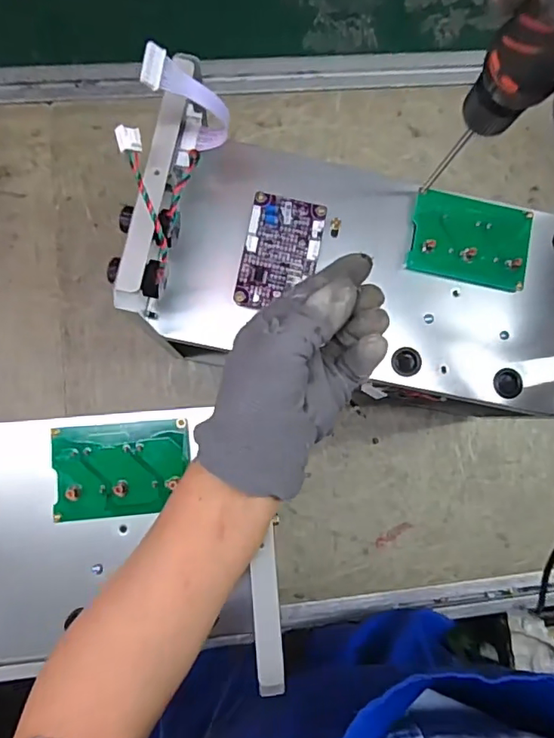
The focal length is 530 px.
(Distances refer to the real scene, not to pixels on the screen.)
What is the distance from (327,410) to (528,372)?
0.281 m

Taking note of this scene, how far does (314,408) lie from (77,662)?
190 millimetres

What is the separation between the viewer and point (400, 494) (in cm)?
60.9

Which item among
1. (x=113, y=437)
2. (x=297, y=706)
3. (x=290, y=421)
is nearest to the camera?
(x=290, y=421)

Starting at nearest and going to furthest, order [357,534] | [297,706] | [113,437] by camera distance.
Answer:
[297,706], [113,437], [357,534]

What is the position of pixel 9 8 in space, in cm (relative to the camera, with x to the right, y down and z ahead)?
(-30.5, -41.2, 60.8)

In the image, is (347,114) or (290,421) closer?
(290,421)

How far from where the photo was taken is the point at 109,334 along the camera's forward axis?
1.989 ft

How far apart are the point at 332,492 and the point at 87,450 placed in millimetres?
294

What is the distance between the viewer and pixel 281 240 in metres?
0.425

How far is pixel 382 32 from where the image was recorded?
65.4cm

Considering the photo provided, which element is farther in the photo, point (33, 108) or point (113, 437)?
point (33, 108)

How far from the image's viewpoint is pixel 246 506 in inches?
11.31

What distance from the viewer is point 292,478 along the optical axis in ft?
0.938

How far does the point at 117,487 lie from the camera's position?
0.414 metres

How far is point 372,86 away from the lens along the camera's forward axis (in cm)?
63.8

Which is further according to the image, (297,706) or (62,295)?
(62,295)

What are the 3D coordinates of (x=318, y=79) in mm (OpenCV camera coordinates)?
(52, -357, 646)

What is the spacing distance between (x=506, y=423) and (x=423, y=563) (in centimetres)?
19.0

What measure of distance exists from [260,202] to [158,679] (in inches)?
13.38

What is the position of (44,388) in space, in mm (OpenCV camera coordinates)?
(-260, 22, 602)

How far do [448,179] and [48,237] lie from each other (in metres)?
0.484

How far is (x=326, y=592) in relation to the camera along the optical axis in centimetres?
59.7
